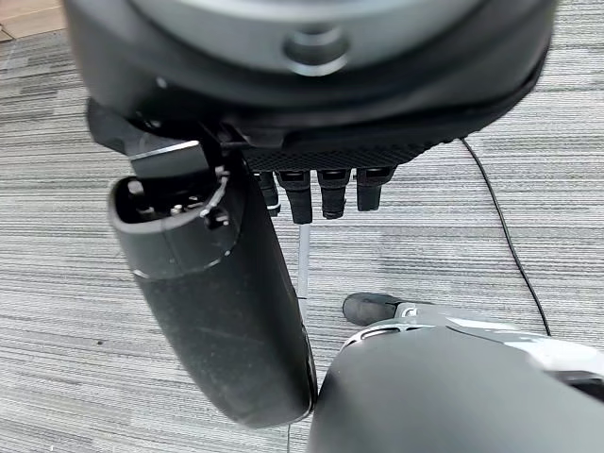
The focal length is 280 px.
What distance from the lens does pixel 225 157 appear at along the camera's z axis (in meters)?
0.066

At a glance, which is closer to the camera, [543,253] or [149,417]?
[543,253]

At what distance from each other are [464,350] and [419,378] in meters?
0.031

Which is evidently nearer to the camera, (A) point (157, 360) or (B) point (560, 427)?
(B) point (560, 427)

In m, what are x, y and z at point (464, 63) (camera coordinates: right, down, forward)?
(0.028, -0.029, 0.049)

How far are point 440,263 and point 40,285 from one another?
102.8 cm

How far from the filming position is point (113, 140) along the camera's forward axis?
0.201 feet

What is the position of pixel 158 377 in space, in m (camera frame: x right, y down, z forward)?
(-0.335, 0.331, 0.674)

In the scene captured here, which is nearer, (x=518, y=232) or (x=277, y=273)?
(x=277, y=273)

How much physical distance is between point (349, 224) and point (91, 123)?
590 mm

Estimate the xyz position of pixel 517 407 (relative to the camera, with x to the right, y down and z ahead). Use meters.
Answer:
(0.063, 0.050, 0.084)

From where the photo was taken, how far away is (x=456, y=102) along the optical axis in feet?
0.182

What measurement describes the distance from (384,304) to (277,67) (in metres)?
0.563

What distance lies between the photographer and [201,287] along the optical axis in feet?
0.222

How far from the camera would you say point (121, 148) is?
62mm

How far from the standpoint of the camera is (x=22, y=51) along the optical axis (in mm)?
939

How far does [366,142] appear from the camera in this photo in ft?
0.226

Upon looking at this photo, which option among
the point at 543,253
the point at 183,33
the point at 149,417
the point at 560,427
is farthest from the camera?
the point at 149,417

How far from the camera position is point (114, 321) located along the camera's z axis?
2.369 feet

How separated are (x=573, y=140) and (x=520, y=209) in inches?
6.99

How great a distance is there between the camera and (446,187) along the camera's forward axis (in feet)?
1.975

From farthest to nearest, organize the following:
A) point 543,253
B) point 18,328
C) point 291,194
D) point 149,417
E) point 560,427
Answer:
1. point 18,328
2. point 149,417
3. point 543,253
4. point 291,194
5. point 560,427
